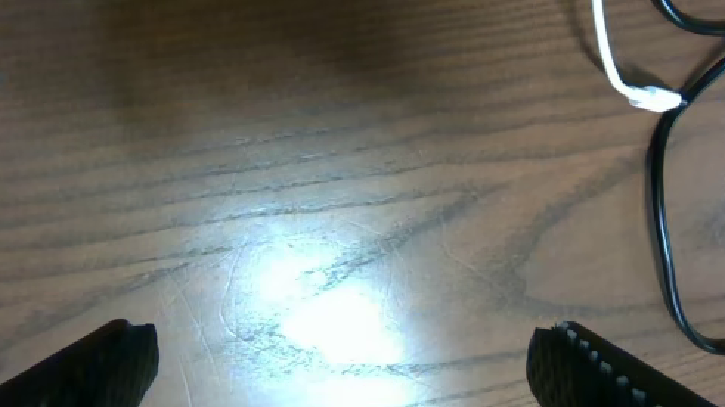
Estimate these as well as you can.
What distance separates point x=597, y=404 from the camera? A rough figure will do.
around 3 inches

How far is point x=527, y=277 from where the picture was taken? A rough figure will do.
around 8 inches

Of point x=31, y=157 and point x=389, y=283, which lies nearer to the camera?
point x=31, y=157

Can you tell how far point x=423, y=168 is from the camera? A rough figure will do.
around 7 inches

